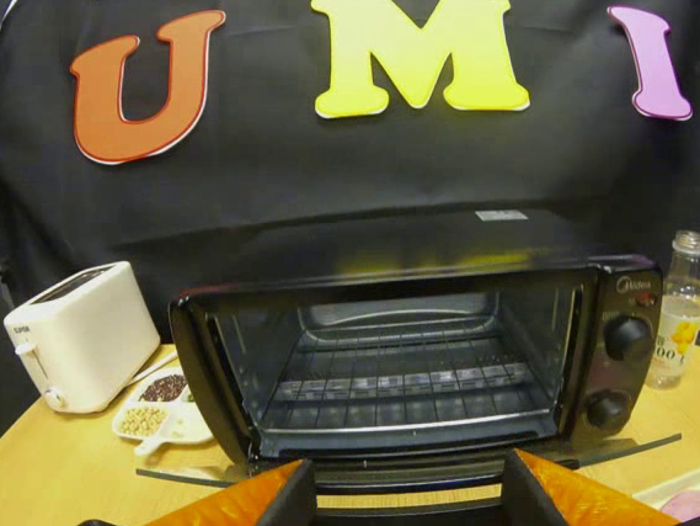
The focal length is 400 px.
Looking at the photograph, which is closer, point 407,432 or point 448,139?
point 407,432

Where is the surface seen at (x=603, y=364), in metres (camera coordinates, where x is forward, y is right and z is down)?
(0.214, 0.167, 0.074)

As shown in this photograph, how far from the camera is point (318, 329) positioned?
0.442 m

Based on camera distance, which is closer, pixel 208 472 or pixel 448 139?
pixel 208 472

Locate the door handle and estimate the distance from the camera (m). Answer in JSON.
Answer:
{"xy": [397, 524], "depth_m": 0.118}

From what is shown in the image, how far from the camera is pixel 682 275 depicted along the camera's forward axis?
277 mm

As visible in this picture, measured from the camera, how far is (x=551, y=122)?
534 millimetres

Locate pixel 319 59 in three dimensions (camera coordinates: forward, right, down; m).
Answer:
(0.540, -0.061, -0.360)

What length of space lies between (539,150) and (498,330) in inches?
13.92

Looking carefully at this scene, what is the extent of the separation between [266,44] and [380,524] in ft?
2.213

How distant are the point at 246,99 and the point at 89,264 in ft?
1.345

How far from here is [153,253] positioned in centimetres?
58.8

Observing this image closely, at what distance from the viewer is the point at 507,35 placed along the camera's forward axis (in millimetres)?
515

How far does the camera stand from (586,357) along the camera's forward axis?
0.221m

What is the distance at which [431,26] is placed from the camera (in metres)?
0.520

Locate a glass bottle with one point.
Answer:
[677,311]

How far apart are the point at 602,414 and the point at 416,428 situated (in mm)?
144

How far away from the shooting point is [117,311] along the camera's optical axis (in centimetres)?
46.9

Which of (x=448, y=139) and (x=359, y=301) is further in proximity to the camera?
(x=448, y=139)

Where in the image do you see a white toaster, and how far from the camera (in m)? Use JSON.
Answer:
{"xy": [81, 333], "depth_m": 0.385}

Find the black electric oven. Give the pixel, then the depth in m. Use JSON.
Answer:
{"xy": [416, 341], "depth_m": 0.402}
